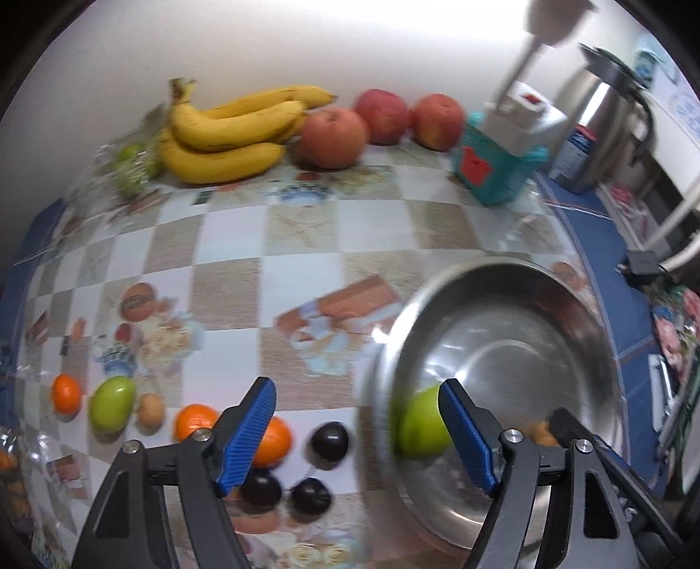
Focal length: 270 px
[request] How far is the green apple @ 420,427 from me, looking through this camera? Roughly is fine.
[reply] approx. 0.14 m
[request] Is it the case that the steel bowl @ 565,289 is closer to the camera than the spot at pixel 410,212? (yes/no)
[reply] yes
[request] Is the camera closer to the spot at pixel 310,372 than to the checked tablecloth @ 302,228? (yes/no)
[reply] yes
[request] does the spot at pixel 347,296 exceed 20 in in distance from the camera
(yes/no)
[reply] no
